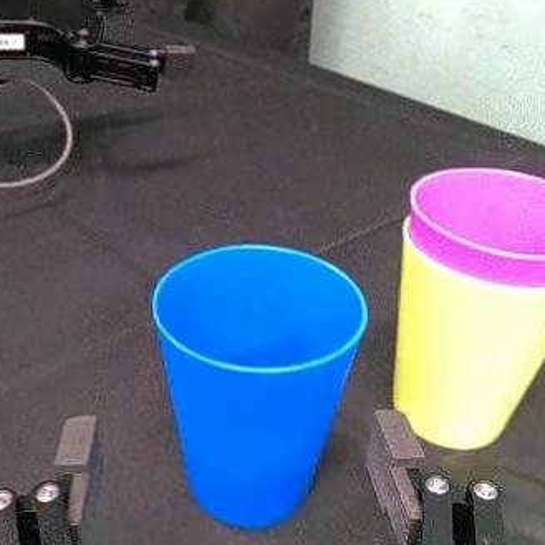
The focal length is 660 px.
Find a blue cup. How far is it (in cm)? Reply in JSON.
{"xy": [257, 383], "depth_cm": 17.0}
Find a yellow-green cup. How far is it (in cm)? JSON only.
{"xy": [477, 347], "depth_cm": 21.3}
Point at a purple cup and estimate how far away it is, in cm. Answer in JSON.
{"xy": [509, 222], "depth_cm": 24.4}
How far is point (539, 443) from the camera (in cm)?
25.6
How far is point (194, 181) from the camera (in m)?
0.449
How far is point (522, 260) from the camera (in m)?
0.189
